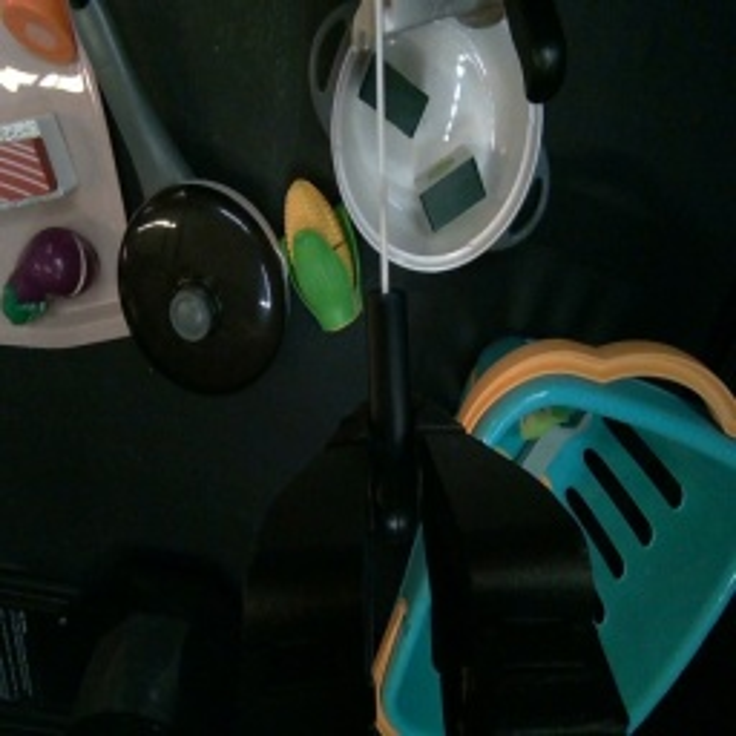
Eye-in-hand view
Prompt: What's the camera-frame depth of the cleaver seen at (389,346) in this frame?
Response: ~4.5 inches

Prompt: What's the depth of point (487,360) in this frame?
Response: ~13.0 inches

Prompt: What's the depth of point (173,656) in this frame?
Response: ~16.0 inches

